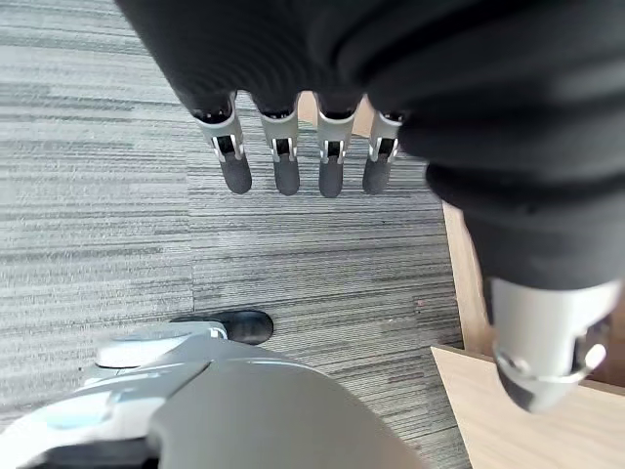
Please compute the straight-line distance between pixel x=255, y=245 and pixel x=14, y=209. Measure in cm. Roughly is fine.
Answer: Roughly 40 cm
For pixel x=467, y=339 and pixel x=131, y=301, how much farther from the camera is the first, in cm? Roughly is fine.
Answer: Roughly 17 cm
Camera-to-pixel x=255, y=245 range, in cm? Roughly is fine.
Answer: Roughly 60 cm
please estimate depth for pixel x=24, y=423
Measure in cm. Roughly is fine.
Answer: Roughly 10 cm
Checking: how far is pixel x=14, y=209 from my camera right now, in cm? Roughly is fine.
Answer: Roughly 49 cm
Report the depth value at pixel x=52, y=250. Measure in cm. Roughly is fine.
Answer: Roughly 50 cm
